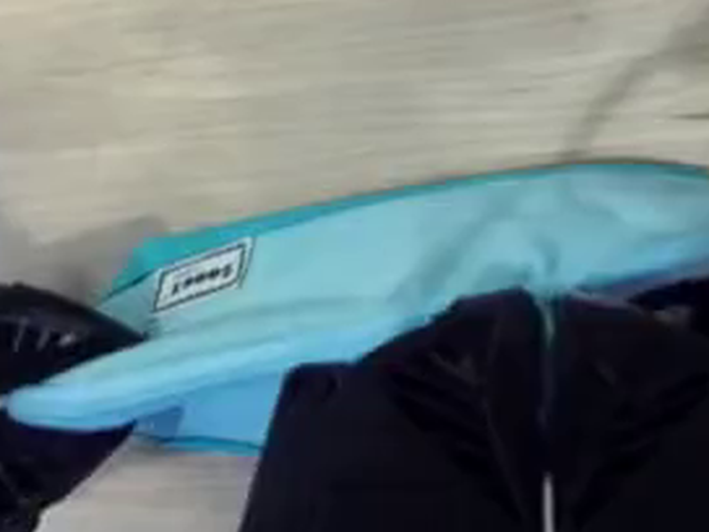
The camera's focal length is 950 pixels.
| distance from camera to the bag at (400,259) | 28.0 centimetres |
| distance from camera to pixel (496,309) | 16.5 centimetres |
| distance from camera to pixel (616,504) | 11.8 centimetres |
| distance from camera to pixel (415,152) | 33.0 centimetres |
| distance from camera to pixel (9,3) | 39.0 centimetres |
| distance from camera to pixel (254,92) | 35.3 centimetres |
| spatial distance the bag at (400,259) to pixel (235,24) | 12.4 centimetres |
| sensor-to-pixel (235,24) distance | 35.3 centimetres |
